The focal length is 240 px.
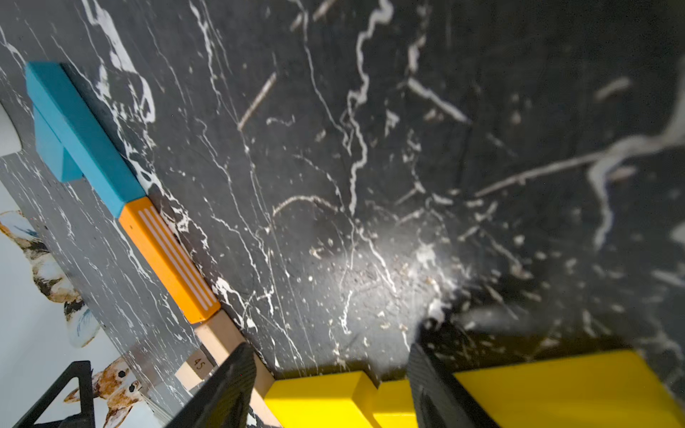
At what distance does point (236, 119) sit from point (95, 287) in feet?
1.457

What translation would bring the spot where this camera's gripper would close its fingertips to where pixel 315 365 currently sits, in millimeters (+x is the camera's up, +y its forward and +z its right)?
(-32, 48, -11)

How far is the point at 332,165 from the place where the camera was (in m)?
0.084

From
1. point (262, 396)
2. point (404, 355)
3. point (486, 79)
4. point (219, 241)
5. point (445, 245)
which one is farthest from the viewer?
point (262, 396)

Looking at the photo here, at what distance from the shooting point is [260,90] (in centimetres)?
8.5

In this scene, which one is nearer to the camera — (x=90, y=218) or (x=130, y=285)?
(x=90, y=218)

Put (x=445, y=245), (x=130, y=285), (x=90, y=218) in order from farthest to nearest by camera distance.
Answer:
1. (x=130, y=285)
2. (x=90, y=218)
3. (x=445, y=245)

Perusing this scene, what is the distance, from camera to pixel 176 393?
15.44 inches

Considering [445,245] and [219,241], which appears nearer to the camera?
[445,245]

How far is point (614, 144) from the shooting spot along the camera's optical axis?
50 millimetres

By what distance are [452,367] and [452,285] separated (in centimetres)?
3.7

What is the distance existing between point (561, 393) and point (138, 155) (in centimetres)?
21.2

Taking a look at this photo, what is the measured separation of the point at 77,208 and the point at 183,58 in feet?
0.863

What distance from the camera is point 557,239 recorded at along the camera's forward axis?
2.40 inches

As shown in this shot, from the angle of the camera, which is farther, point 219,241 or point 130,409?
point 130,409

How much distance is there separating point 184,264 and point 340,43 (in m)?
0.161

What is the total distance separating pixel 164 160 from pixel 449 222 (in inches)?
5.72

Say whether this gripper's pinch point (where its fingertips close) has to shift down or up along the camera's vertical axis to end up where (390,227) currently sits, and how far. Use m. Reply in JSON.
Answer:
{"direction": "up", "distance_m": 0.047}

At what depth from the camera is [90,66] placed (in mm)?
131

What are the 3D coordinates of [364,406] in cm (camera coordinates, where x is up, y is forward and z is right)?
(-8.3, 11.3, 1.5)

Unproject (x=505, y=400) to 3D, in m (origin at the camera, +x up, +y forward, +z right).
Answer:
(-0.052, 0.073, 0.053)

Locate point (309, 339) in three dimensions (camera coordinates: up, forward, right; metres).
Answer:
(-0.064, 0.135, -0.013)

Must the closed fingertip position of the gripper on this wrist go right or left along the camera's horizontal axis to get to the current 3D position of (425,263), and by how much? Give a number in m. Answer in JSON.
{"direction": "right", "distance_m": 0.031}

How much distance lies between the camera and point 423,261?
0.267 ft

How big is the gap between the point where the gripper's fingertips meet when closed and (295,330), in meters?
0.049

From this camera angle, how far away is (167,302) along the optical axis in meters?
0.230

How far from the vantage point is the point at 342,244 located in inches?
3.77
